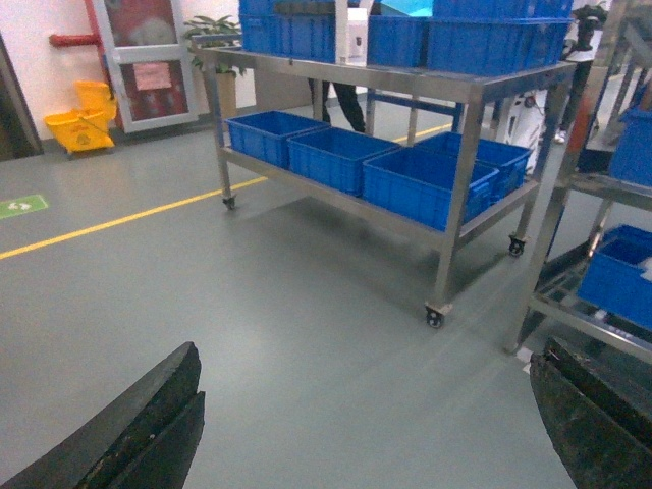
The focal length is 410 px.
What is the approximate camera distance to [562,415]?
94 mm

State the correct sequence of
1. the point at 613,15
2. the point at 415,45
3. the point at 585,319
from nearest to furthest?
the point at 613,15 → the point at 585,319 → the point at 415,45

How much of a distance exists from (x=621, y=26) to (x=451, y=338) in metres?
1.08

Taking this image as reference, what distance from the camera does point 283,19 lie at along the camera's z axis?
179.4 centimetres

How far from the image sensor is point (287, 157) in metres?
1.99

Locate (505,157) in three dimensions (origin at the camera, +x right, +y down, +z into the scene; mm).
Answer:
(768, -443, 1858)

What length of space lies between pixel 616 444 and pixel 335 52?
1768 millimetres

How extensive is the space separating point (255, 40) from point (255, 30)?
0.05 meters

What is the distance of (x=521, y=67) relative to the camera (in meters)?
1.39

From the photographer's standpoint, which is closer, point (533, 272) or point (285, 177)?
point (533, 272)

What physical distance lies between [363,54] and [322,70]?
167 millimetres

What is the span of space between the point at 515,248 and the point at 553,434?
215.7 cm

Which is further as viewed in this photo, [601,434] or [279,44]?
[279,44]

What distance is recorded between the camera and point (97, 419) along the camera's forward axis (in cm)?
7.8

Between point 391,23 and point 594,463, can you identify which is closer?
point 594,463

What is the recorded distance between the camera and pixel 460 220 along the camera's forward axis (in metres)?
1.37

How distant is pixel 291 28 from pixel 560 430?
6.507 ft

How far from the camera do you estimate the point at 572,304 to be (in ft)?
4.97

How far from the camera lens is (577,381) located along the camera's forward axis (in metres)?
0.09

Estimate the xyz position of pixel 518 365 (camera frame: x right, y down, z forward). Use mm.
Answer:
(646, 392, 1456)

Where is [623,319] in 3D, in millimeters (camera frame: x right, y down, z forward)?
(897, 201, 1276)

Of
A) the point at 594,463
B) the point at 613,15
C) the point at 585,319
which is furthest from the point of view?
the point at 585,319

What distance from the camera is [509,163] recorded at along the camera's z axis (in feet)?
5.37
